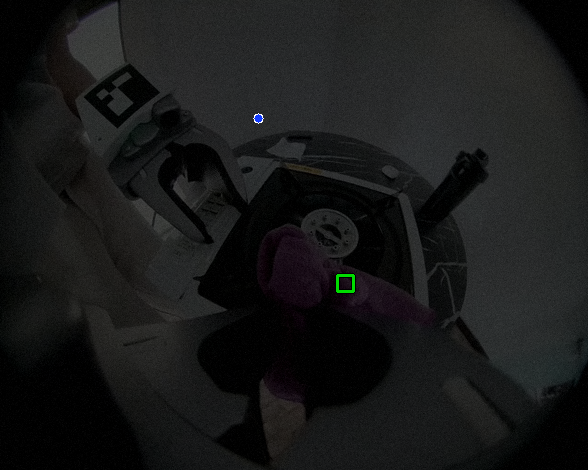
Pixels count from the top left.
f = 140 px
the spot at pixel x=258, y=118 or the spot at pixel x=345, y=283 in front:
spot at pixel x=345, y=283
